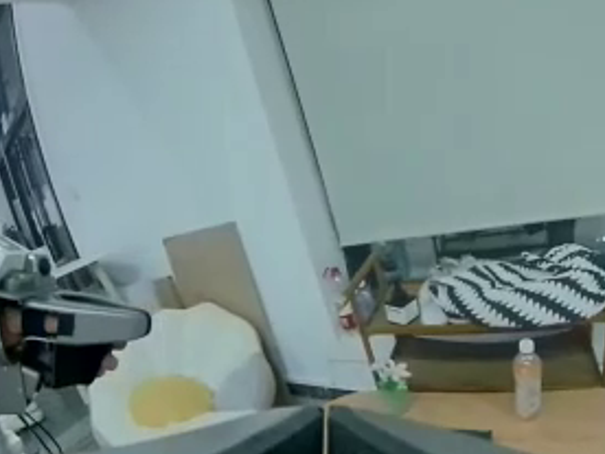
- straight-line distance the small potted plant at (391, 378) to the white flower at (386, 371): 2.3 cm
